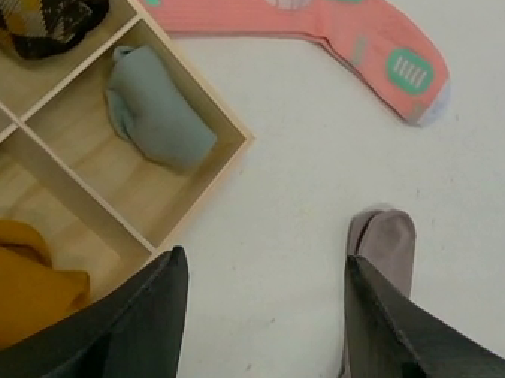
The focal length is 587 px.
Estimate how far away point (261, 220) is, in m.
0.472
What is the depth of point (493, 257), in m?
0.669
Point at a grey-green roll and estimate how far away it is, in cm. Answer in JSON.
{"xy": [156, 111], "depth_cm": 38.1}
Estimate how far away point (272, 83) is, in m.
0.499
